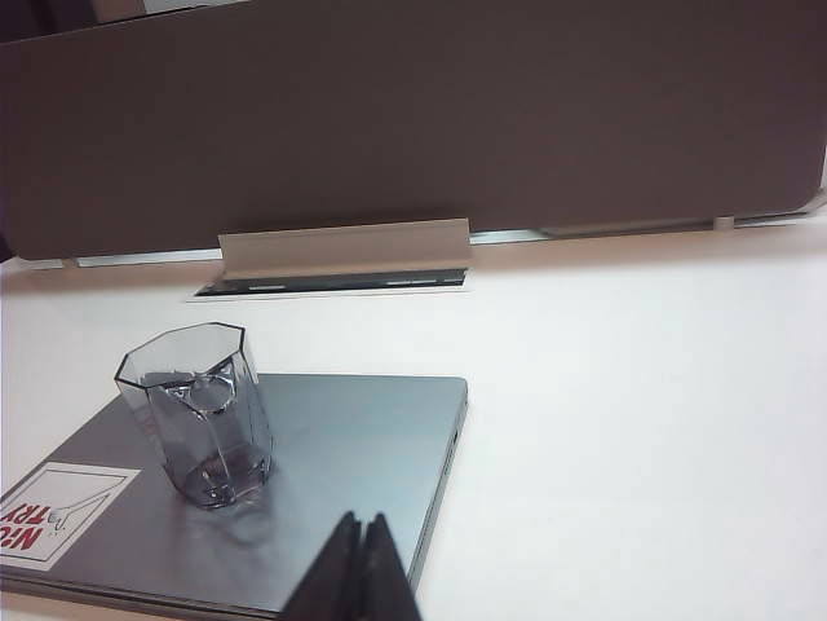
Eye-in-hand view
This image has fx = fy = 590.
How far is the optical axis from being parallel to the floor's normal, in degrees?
64°
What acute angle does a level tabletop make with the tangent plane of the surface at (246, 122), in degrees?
84°
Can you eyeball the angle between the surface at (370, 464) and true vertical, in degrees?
90°
